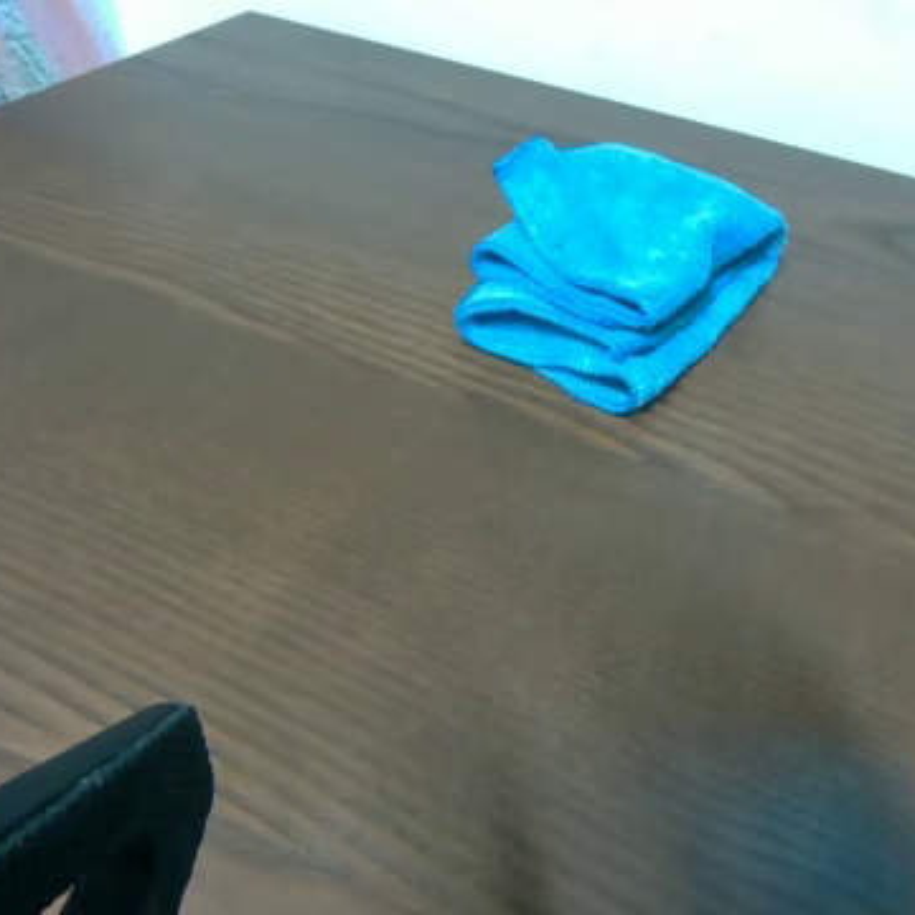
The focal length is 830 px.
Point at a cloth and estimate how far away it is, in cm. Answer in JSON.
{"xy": [629, 263], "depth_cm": 36.3}
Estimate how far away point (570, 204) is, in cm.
37.6
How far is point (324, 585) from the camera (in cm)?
27.4
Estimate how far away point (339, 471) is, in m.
0.311
